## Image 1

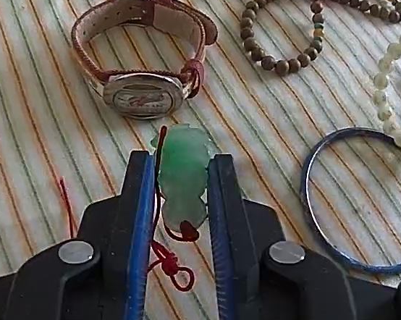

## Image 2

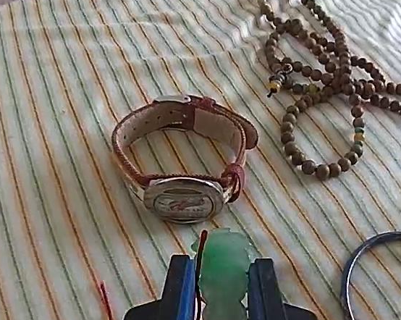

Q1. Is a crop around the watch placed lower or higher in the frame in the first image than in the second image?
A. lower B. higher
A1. B.

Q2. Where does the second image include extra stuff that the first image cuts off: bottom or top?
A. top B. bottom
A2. A.

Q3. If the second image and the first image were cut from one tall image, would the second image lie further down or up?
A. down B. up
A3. B.

